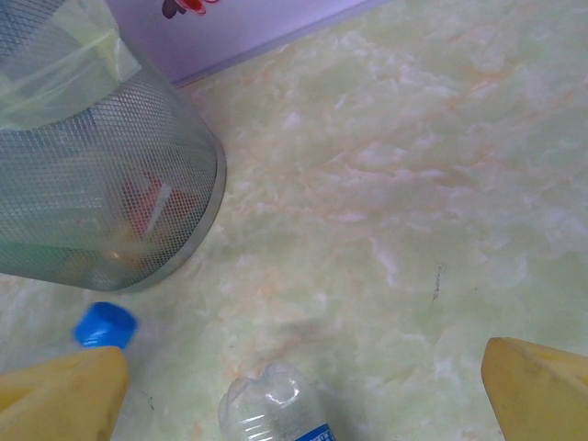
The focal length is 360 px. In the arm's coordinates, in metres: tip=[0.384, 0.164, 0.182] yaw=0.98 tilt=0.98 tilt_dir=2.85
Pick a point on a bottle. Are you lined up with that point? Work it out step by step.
Bottle: pixel (274, 406)
Going straight down, the gripper lands at: (408, 387)
Offset right in the picture ≈ -0.081 m
Offset up in the picture ≈ -0.010 m
Picture right, in the arm's axes = (cos(yaw), sin(yaw)) = (cos(0.98), sin(0.98)) = (0.557, 0.830)
Picture up, in the arm's axes = (-sin(yaw), cos(yaw)) = (-0.830, 0.557)
Move = offset right · picture right + offset up · picture up = -0.081 · (0.557, 0.830) + (-0.010) · (-0.830, 0.557) = (-0.037, -0.073) m
Target = tip + move = (0.384, 0.164) + (-0.037, -0.073) = (0.347, 0.091) m
Distance to move = √((-0.037)² + (-0.073)²) = 0.082 m
Lined up (within 0.02 m)? 0.082 ≥ 0.02, so no
